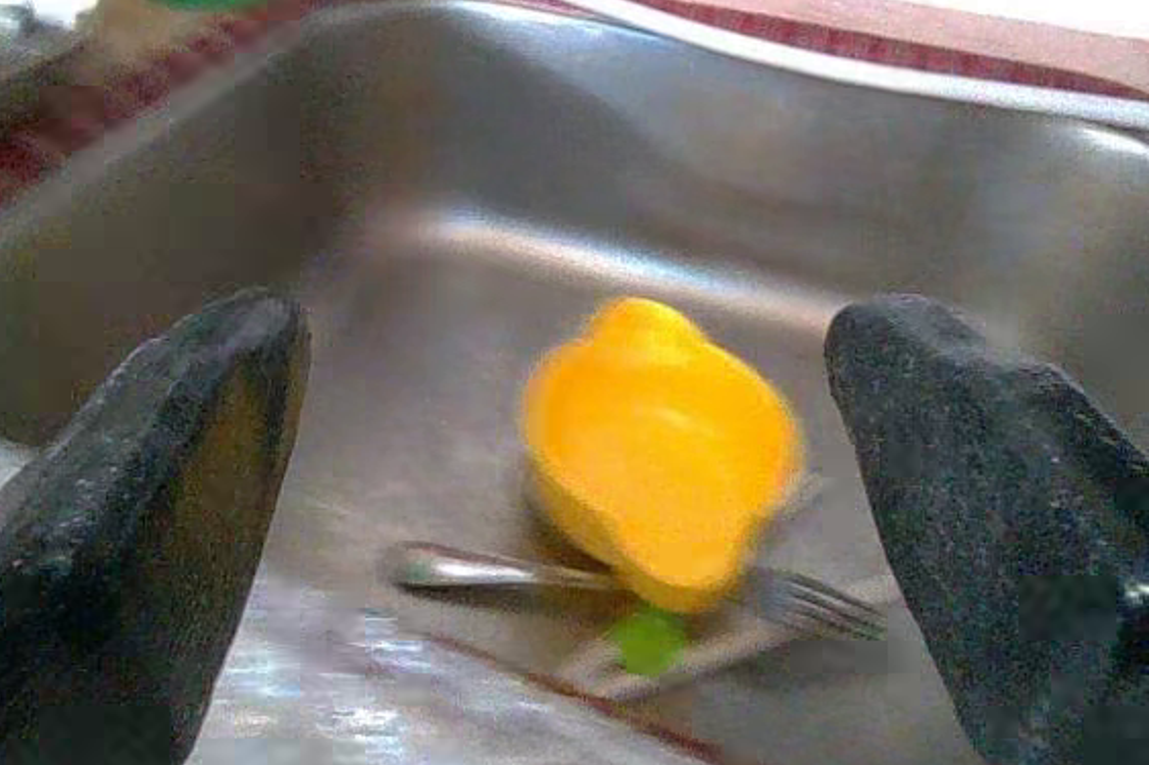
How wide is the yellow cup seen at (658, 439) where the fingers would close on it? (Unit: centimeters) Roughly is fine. A gripper closing on the yellow cup seen at (658, 439) needs an opening of about 11 centimeters.
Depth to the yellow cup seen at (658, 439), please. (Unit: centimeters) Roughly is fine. The range from the camera to the yellow cup seen at (658, 439) is 34 centimeters.
